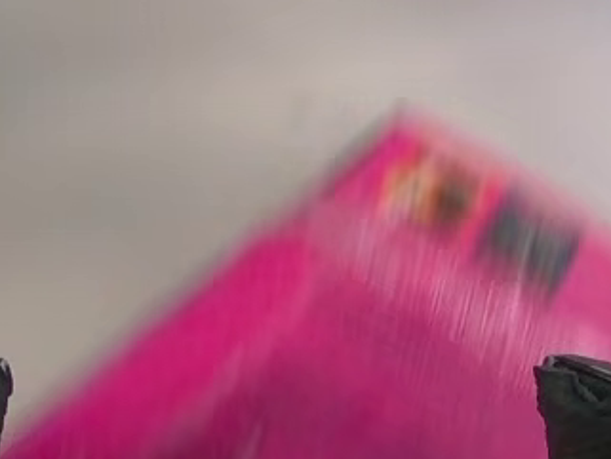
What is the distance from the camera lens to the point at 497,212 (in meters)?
0.25

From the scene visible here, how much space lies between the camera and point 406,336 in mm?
198

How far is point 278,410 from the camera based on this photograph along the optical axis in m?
0.16

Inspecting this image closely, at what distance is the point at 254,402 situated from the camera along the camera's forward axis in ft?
0.54

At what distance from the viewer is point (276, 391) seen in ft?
0.55

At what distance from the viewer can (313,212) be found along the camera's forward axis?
22.6 cm

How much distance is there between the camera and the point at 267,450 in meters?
0.15
